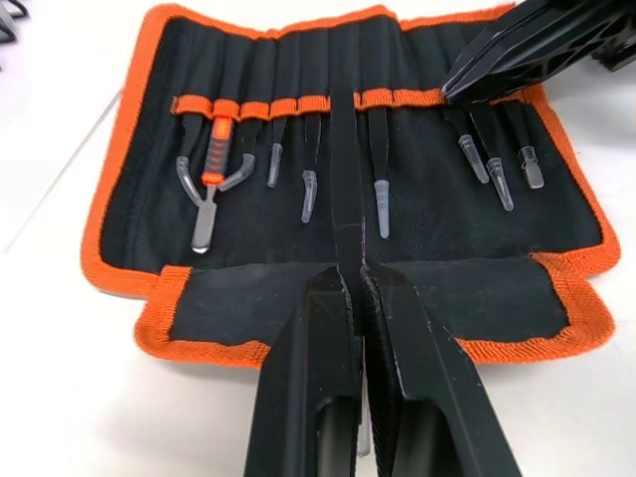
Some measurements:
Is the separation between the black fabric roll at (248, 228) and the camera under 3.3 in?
no
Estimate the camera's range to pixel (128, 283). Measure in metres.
0.158
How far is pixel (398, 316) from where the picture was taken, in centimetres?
7.1
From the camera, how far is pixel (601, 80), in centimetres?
19.4
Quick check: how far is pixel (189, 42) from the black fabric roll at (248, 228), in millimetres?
121
